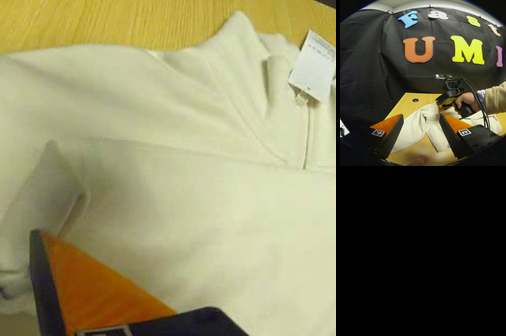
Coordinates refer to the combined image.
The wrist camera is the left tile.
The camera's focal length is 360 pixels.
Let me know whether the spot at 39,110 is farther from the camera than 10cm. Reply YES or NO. YES
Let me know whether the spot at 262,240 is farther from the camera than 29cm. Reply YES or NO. NO
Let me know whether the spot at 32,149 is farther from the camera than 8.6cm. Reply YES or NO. YES
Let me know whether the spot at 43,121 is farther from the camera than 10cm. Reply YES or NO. YES
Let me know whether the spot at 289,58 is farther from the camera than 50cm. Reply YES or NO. NO
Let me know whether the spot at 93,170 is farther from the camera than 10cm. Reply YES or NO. YES
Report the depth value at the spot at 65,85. 19.9cm
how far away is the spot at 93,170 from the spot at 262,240 11.4cm
